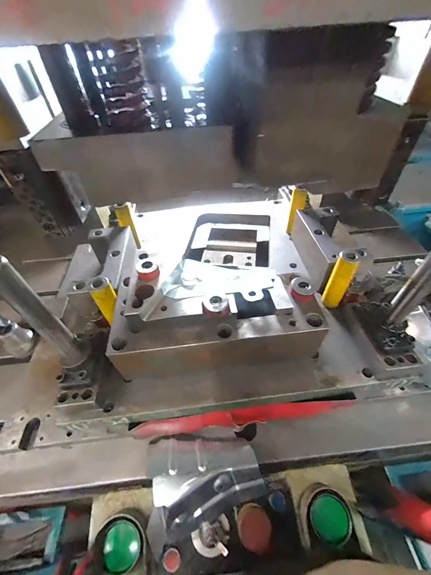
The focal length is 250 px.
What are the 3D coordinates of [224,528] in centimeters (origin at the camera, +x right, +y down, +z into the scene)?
(1.6, 44.1, 45.8)

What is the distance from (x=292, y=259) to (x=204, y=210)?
0.360 meters

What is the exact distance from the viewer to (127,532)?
19.13 inches

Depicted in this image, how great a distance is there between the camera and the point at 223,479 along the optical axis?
44.6cm

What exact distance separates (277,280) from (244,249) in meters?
0.357

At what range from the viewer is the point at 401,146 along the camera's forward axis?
1.392 feet

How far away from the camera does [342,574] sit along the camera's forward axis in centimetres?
26.8

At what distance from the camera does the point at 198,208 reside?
2.870ft

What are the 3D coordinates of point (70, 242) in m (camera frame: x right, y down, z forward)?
(-0.585, -0.179, 1.010)

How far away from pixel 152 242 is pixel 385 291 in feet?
2.276

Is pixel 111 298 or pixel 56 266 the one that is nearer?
pixel 111 298

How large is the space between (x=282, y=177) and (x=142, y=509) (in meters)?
0.621

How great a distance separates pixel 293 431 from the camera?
573 mm

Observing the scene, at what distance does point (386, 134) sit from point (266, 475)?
585 mm

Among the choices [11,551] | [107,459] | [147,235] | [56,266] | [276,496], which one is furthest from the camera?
[11,551]

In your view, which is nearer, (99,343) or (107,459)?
(99,343)

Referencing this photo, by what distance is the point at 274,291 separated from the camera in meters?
0.472

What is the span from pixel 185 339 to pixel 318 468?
38.3cm

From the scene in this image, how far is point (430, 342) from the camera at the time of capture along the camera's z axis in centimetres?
58.1

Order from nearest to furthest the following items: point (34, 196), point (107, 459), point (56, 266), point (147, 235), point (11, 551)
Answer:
point (34, 196) < point (107, 459) < point (147, 235) < point (56, 266) < point (11, 551)

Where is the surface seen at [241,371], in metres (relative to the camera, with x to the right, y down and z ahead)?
(0.050, 0.161, 0.484)

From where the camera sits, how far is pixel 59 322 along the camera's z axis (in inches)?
15.01

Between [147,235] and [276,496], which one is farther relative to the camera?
[147,235]
